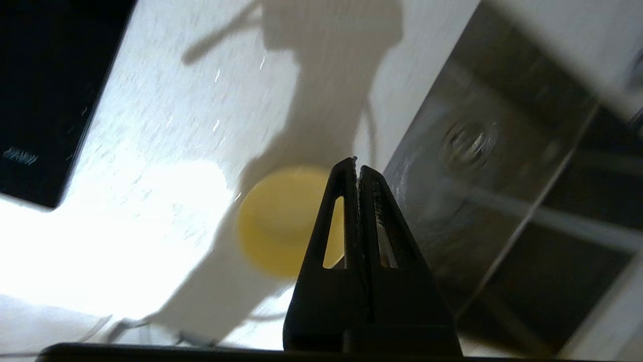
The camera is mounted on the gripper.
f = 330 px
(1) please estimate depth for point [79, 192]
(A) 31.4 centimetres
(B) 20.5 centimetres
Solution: A
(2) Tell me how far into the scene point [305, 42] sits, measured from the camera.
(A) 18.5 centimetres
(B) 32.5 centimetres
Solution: B
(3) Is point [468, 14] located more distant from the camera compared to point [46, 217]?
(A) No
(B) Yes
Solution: B
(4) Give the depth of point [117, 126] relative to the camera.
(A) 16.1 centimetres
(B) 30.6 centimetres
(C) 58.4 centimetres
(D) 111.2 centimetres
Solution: B
